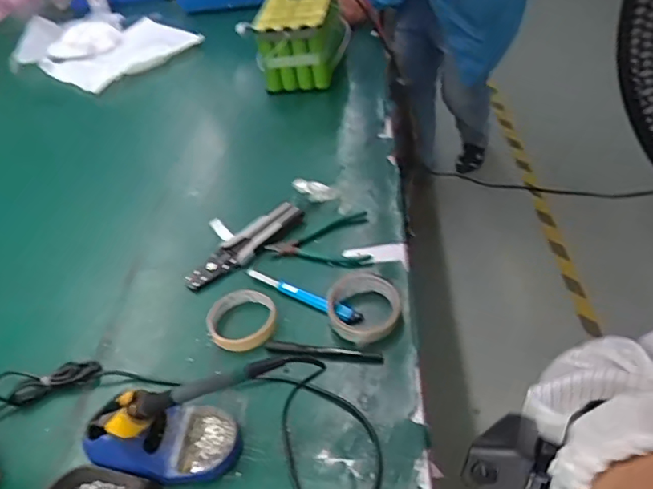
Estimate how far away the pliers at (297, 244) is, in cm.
75.7
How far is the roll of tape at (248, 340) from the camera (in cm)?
66.8
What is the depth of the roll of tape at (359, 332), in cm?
64.6
